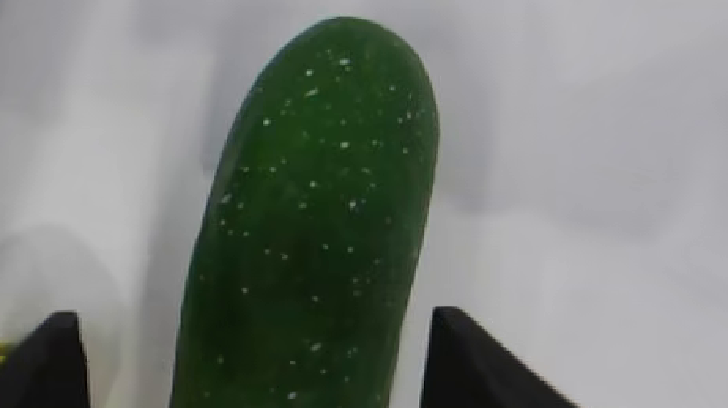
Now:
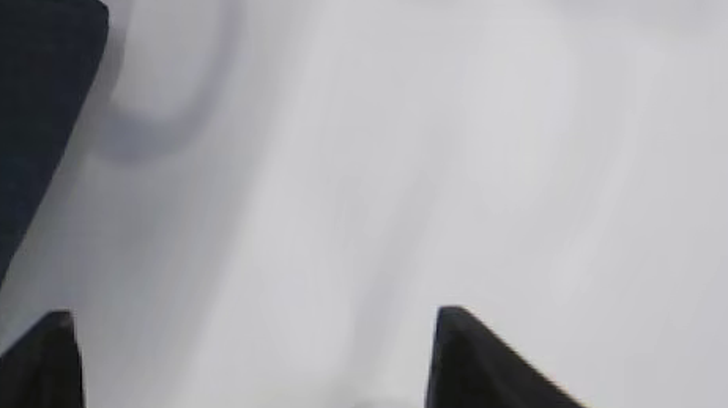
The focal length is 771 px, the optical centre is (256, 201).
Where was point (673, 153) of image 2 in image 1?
out of view
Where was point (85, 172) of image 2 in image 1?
out of view
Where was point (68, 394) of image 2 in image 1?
on the gripper
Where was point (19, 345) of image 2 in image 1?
on the gripper
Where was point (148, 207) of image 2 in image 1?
out of view
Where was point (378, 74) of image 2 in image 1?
out of view
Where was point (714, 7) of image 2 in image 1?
out of view
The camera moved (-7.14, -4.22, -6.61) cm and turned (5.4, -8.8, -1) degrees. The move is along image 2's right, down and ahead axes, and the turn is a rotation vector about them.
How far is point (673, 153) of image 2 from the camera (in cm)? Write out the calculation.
Match in image 1: out of view, so can't triangulate
Depth by eye ≈ 24.2 cm
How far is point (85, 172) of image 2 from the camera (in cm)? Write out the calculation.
Match in image 1: out of view, so can't triangulate
Depth by eye ≈ 31.6 cm
